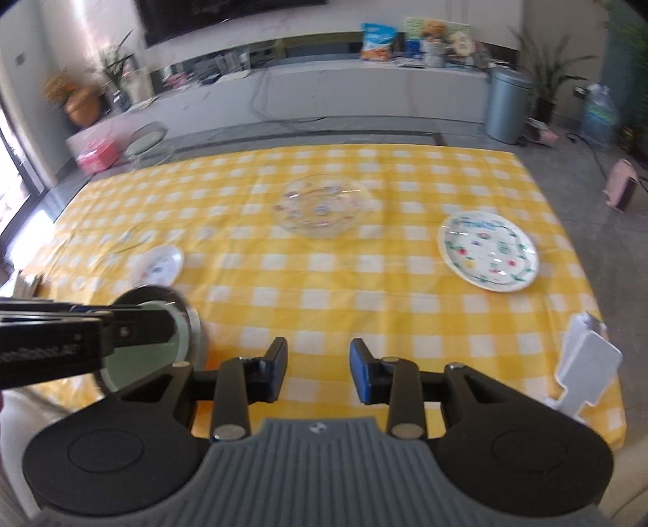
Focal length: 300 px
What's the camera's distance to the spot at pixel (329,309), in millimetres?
349 mm
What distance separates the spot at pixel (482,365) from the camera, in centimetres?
28.1 cm
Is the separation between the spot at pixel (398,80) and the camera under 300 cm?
yes
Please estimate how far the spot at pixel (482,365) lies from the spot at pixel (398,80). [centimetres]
160.7 cm
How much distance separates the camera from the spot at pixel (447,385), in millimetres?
80 mm
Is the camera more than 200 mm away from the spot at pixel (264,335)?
yes
